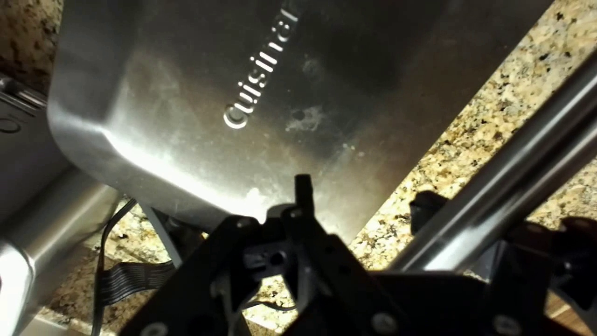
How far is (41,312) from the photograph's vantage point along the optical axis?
1.387ft

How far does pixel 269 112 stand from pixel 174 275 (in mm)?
130

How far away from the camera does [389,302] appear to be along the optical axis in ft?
0.245

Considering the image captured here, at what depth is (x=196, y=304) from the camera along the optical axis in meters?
0.082

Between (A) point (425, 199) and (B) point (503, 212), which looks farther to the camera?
(A) point (425, 199)

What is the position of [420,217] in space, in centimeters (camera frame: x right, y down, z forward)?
(5.3, 2.1, 15.2)

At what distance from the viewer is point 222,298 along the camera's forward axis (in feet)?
0.308

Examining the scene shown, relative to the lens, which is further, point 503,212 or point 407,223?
point 407,223

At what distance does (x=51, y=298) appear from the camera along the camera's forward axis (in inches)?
15.98

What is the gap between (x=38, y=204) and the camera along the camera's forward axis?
0.277 meters

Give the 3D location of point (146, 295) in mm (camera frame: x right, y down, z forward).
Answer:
(-222, 182, 493)

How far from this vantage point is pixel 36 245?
260 mm

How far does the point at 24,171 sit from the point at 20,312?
0.381 ft

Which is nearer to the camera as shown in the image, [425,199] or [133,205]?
[425,199]

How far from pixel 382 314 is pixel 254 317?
1.823 feet

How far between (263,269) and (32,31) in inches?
15.46

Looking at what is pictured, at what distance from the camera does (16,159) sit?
28.8 cm

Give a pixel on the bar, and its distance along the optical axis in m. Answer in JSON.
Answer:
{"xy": [494, 182], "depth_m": 0.113}
